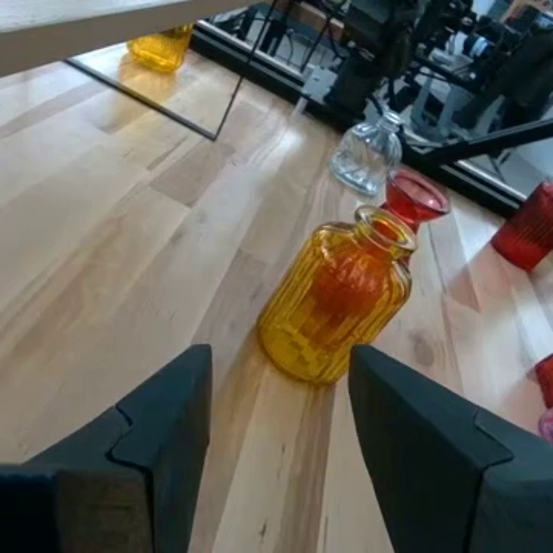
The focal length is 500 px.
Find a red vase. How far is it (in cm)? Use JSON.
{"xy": [410, 195], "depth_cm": 28.5}
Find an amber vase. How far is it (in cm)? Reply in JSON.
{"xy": [337, 300], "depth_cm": 25.2}
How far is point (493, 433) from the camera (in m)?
0.067
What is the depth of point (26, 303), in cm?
24.4
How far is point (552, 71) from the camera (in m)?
2.371
